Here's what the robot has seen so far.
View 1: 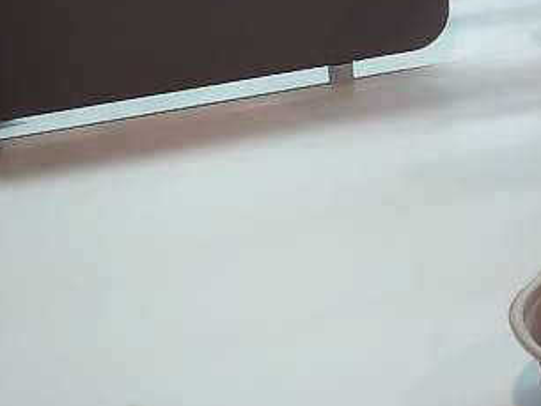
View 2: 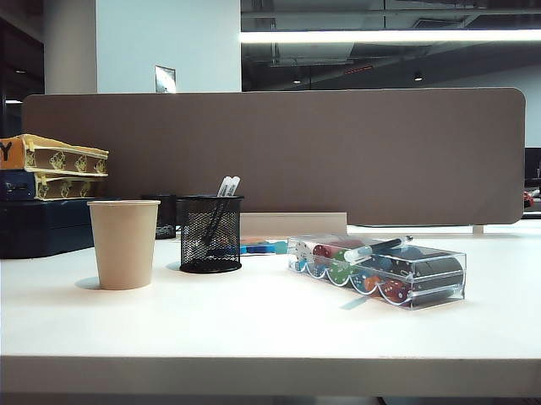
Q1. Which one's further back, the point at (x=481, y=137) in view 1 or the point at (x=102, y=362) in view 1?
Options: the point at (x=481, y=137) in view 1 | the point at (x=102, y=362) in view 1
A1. the point at (x=481, y=137) in view 1

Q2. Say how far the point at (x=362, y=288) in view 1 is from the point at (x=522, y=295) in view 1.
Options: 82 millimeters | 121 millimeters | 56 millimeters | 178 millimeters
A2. 121 millimeters

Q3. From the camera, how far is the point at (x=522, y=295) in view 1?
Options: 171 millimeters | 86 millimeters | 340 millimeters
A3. 340 millimeters

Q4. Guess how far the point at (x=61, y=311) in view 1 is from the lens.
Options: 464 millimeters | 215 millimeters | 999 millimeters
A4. 464 millimeters

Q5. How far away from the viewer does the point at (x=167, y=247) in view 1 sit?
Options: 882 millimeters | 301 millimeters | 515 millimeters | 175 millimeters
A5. 515 millimeters

